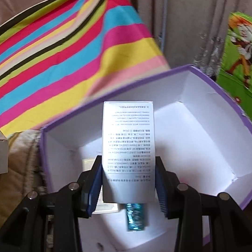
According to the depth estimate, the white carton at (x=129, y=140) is 105 mm from the camera.
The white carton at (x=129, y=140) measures 38 mm across.
